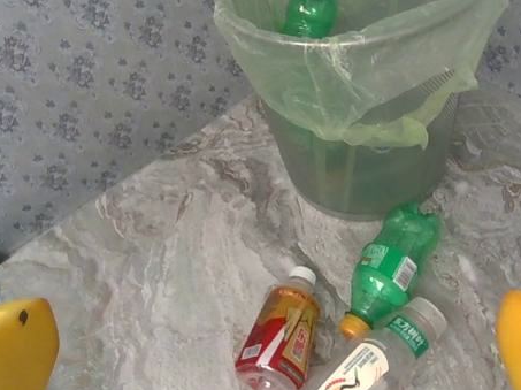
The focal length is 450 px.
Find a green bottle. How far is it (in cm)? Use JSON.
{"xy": [387, 273], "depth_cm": 44.3}
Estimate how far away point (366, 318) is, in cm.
44.1
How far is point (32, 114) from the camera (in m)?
0.614
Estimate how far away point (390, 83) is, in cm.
33.5
